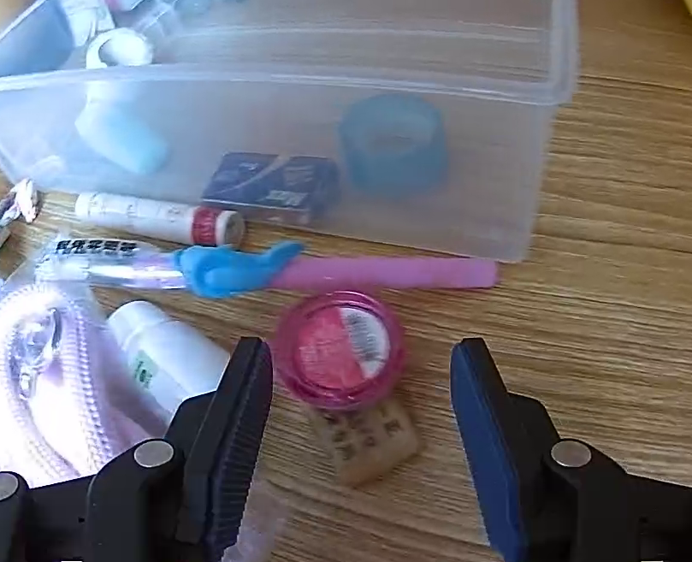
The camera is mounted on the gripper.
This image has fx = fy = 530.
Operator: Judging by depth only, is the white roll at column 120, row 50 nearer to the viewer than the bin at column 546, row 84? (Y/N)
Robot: N
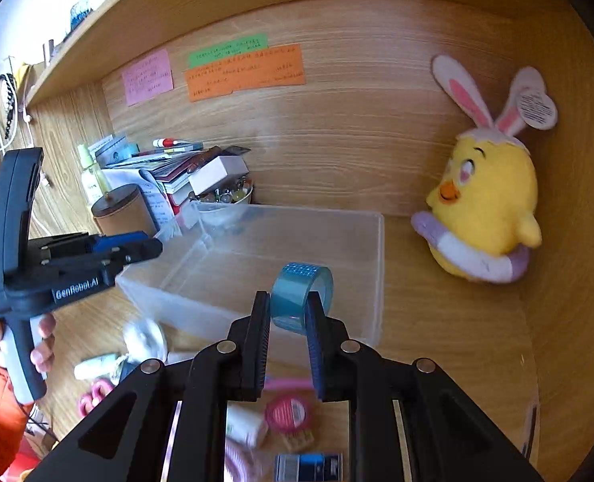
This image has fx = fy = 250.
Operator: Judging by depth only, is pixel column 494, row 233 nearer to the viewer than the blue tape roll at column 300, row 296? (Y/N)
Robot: N
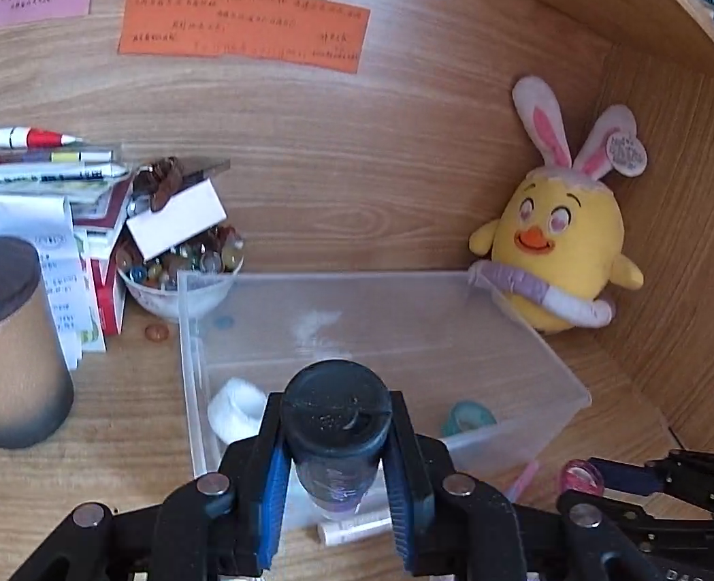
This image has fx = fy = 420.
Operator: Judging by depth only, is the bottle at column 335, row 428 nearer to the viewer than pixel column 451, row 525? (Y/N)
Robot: N
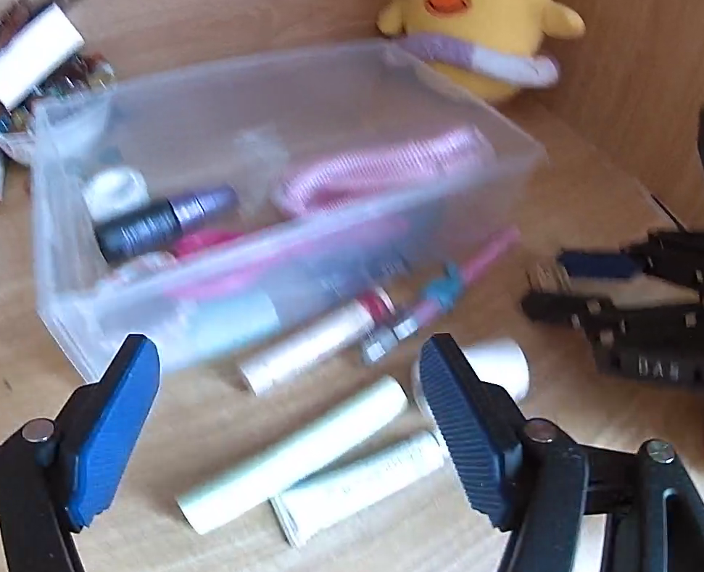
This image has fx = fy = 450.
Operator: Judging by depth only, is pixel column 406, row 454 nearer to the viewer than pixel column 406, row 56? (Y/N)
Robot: Y
